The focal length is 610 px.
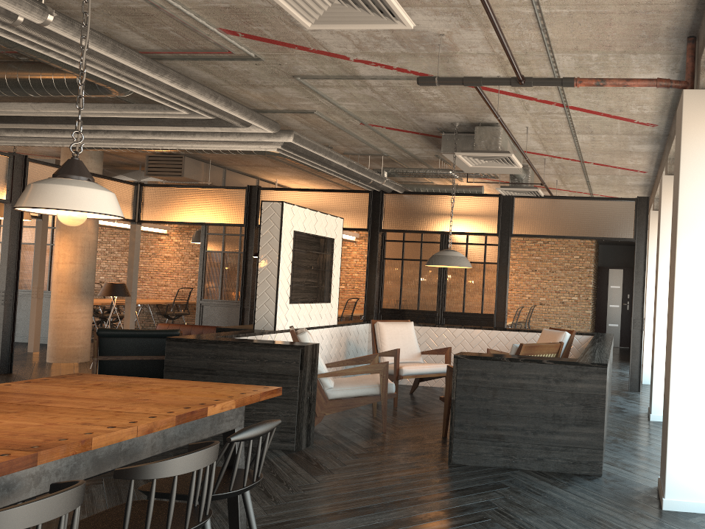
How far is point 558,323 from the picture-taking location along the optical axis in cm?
1283

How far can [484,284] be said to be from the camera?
9.84m

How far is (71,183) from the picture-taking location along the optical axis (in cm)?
288

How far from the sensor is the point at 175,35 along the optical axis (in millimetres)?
5218

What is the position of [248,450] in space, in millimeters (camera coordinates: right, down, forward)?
(-401, 771, 2779)

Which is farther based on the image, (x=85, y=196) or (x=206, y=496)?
(x=85, y=196)

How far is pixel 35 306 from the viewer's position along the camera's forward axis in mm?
11749

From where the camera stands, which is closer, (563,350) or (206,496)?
(206,496)

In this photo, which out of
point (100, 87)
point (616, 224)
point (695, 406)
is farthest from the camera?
point (616, 224)

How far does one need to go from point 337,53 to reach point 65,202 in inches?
110

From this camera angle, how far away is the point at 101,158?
35.2 ft

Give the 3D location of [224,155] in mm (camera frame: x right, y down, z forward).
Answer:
(-1752, -1576, 10015)

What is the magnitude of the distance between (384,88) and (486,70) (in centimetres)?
113

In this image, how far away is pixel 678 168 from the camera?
3.53m

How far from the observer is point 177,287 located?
1669cm

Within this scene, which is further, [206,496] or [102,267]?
[102,267]

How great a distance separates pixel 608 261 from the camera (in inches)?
584

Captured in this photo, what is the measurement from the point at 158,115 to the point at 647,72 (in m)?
4.27

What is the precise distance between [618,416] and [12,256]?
25.5ft

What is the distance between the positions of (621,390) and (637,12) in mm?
5858

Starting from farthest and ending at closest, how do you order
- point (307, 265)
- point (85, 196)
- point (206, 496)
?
point (307, 265) > point (85, 196) > point (206, 496)

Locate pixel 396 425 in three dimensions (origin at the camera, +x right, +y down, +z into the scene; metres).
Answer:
(0.42, 1.53, 5.96)

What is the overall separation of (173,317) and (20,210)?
14035 mm
